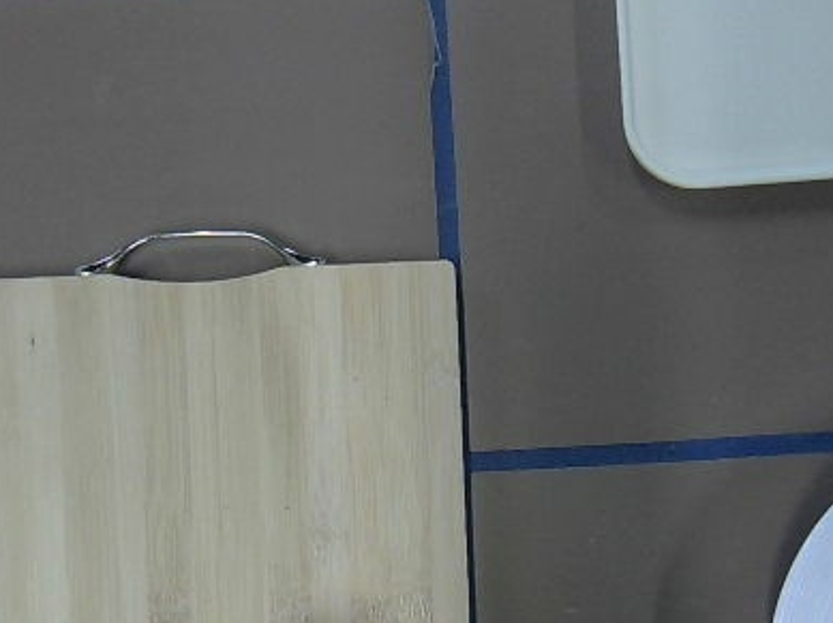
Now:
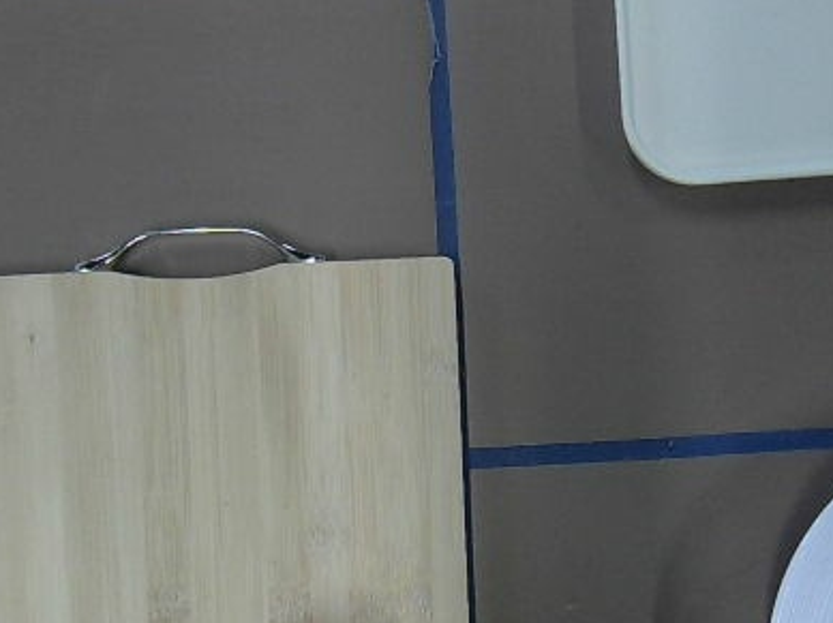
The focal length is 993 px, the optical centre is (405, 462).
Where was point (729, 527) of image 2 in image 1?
[730, 531]
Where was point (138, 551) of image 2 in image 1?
[138, 554]
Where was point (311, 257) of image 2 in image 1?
[312, 261]
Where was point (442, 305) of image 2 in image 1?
[443, 308]
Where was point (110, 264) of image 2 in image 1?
[111, 267]
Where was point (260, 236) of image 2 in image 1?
[261, 239]
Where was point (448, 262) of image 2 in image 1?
[449, 265]
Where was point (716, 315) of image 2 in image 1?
[717, 319]
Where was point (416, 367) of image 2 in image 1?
[417, 370]
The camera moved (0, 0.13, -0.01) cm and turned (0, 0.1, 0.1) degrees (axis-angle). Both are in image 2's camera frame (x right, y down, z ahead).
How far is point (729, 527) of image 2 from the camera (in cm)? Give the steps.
Same point in image 1: (730, 531)
Lens distortion: small
Corrected for the turn = (730, 531) rotated by (0, -0.1, -0.1) degrees = (728, 530)
Disparity in y = 530 − 527 = 3 px, too small to triangulate
Depth ≈ 47.4 cm
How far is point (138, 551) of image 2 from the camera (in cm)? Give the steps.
Same point in image 1: (138, 554)
Lens distortion: small
Corrected for the turn = (138, 554) rotated by (0, -0.1, -0.1) degrees = (136, 555)
Disparity in y = 555 − 551 = 4 px, too small to triangulate
Depth ≈ 46.9 cm
